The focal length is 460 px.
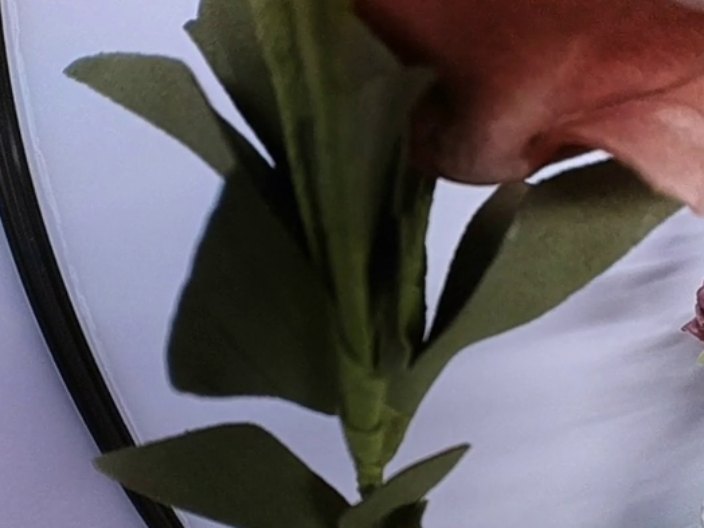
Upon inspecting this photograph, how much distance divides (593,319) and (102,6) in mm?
508

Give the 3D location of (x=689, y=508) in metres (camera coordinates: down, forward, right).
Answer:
(0.342, 0.465, 0.480)

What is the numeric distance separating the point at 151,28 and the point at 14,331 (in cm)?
28.8

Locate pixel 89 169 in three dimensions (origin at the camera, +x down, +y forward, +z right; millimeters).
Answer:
(-84, 353, -229)

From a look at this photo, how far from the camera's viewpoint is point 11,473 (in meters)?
0.289

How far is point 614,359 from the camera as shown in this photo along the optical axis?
38.8cm

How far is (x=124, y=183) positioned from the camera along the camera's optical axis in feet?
1.171

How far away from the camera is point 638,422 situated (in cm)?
41.2

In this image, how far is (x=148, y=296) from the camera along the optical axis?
1.282ft

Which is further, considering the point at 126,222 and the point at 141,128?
the point at 126,222

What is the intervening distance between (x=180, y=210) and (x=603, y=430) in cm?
46.7

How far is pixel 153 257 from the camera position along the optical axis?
1.240 ft

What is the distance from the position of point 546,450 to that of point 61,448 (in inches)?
19.43

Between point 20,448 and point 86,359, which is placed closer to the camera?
point 20,448

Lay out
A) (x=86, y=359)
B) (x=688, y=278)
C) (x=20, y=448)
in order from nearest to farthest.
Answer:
(x=20, y=448)
(x=688, y=278)
(x=86, y=359)

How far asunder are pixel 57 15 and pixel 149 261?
0.797ft

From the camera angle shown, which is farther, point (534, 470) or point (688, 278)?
point (534, 470)

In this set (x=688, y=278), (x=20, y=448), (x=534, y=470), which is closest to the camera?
(x=20, y=448)

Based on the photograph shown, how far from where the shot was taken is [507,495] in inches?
17.69

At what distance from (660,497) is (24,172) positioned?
0.808m

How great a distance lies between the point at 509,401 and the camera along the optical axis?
16.01 inches

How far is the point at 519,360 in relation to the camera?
392 millimetres

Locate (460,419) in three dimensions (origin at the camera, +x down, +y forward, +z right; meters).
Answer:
(0.149, 0.416, 0.103)
